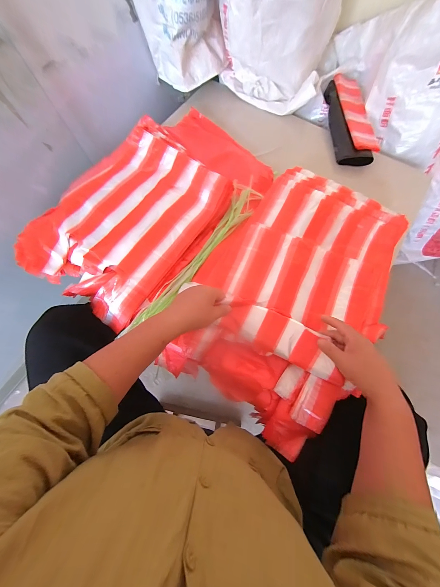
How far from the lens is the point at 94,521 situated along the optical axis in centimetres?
19.9

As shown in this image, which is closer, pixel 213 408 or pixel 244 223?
pixel 244 223

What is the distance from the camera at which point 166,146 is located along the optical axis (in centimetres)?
55.6

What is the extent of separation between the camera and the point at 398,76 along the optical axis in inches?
22.69

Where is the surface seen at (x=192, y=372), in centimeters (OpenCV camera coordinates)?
(-6.5, 19.1, 53.5)

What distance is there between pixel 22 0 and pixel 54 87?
119 millimetres

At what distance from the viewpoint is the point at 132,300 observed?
48.9 centimetres

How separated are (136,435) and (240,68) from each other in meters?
0.98

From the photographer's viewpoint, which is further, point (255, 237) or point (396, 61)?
point (396, 61)

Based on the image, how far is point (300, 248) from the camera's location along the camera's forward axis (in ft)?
1.59

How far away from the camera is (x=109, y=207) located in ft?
1.74

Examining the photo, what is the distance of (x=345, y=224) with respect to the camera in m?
0.49

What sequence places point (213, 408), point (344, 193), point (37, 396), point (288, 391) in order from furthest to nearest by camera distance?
1. point (213, 408)
2. point (344, 193)
3. point (288, 391)
4. point (37, 396)

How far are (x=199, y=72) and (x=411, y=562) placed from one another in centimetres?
106.7

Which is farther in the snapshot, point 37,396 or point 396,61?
point 396,61

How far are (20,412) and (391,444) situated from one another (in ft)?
1.55

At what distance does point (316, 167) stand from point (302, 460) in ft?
2.52

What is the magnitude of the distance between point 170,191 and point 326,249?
0.39 m

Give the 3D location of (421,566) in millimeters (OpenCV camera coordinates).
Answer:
(215, 292, 237)

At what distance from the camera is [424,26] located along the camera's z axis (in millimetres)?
507

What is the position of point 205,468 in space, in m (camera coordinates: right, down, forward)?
(-0.020, 0.240, 0.303)

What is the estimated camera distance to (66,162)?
0.59m

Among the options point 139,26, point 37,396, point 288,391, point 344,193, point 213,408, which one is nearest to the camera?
point 37,396
